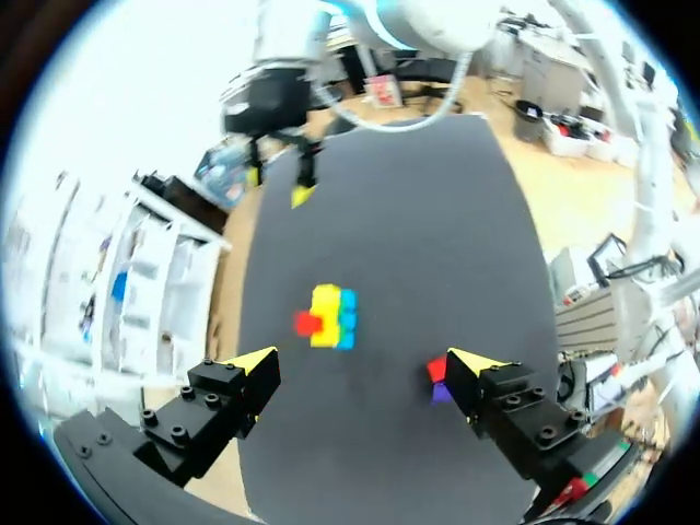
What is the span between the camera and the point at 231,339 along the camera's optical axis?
136.1cm

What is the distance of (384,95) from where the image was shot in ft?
5.059

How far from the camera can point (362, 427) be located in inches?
13.53

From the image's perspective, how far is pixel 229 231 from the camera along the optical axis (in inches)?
67.92

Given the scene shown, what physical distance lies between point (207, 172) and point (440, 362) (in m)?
2.080

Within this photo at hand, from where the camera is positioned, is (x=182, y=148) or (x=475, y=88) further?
(x=475, y=88)

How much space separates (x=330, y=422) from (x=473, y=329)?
310mm

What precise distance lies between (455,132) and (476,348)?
0.521 meters

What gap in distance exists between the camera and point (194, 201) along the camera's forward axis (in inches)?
56.00

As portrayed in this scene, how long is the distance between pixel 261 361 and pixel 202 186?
83.31 inches

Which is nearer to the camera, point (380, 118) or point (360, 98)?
point (380, 118)

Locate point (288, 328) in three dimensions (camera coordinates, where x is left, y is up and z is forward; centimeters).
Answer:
(15.2, -12.8, 45.5)

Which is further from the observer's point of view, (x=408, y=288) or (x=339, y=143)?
(x=339, y=143)

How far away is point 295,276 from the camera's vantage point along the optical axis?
0.491 m

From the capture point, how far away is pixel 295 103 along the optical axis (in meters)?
0.211

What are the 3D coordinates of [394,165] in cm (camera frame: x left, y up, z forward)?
(-8.1, 24.5, 51.3)

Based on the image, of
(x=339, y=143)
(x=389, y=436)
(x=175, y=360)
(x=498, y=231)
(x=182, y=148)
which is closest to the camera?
(x=389, y=436)

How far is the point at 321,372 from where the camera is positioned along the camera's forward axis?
15.89 inches

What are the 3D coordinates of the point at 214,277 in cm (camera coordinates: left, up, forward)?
(118.0, -7.9, 160.0)

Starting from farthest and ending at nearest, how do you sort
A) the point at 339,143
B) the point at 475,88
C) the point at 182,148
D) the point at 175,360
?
the point at 475,88 > the point at 182,148 > the point at 175,360 > the point at 339,143

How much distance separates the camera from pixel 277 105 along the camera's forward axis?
195mm

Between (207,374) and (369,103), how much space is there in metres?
2.364

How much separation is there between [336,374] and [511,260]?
0.387m
